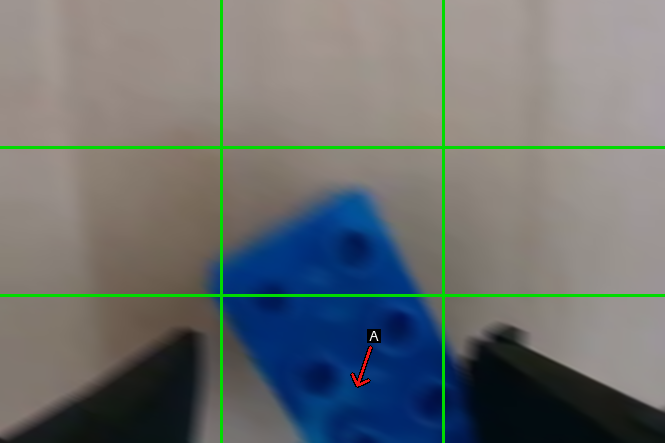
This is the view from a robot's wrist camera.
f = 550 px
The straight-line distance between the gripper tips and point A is 14 millimeters.
